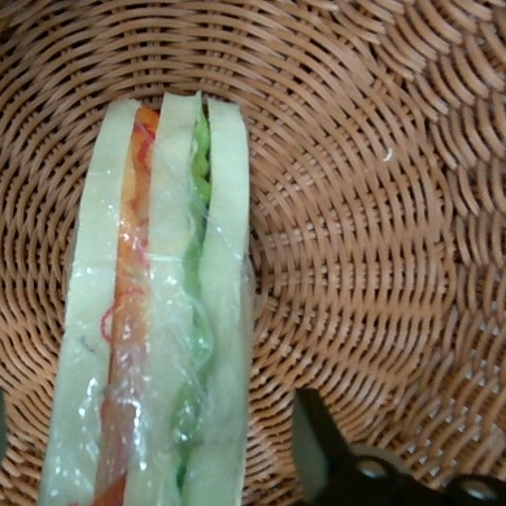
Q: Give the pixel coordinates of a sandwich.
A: (149, 345)
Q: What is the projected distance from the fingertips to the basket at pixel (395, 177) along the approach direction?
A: The forward offset of the basket at pixel (395, 177) from the gripper's fingertips along the tool axis is 1.3 in.
